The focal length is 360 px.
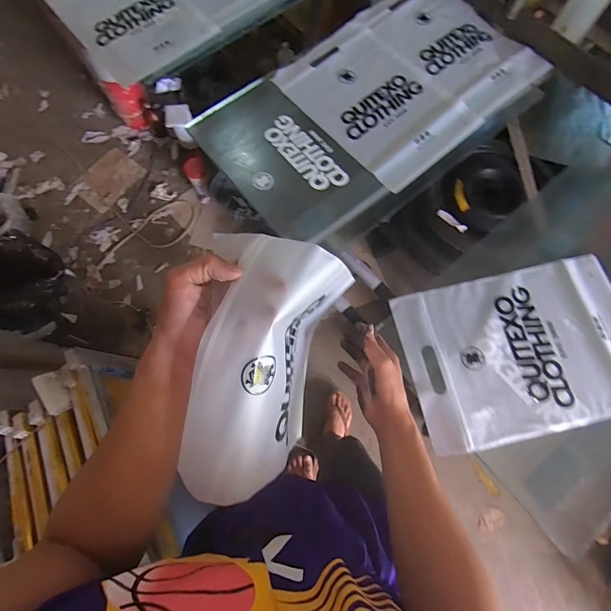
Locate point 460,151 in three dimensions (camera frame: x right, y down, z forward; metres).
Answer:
(0.297, -0.295, 0.684)

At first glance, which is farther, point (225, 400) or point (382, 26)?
point (382, 26)

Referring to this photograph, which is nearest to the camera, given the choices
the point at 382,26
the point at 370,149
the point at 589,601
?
the point at 370,149

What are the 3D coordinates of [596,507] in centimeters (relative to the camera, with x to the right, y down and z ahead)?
(40.9, 28.3, 50.1)

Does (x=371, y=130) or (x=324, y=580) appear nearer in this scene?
(x=324, y=580)

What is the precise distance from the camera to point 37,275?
110.5cm

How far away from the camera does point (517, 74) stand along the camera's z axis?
0.708 metres

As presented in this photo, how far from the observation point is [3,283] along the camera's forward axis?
108.4 cm

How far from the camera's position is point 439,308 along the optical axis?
0.587 meters

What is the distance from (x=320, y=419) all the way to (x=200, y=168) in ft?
3.684

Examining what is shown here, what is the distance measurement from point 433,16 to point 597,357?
0.751 meters

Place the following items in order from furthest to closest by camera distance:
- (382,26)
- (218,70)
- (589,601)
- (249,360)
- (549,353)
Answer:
(218,70) > (589,601) > (382,26) > (549,353) > (249,360)

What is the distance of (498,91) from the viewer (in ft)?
2.307

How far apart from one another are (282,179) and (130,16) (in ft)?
1.766

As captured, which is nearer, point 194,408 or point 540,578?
point 194,408

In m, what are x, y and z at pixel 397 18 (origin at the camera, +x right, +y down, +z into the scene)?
(0.196, -0.613, 0.764)

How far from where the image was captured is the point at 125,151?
1.706 metres

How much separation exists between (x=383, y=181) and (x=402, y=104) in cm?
18.0

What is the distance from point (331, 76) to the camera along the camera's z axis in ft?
2.401

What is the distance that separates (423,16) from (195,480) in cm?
95.9

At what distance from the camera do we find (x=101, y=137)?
1722mm

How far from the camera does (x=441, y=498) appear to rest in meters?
0.379

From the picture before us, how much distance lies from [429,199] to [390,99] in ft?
1.723
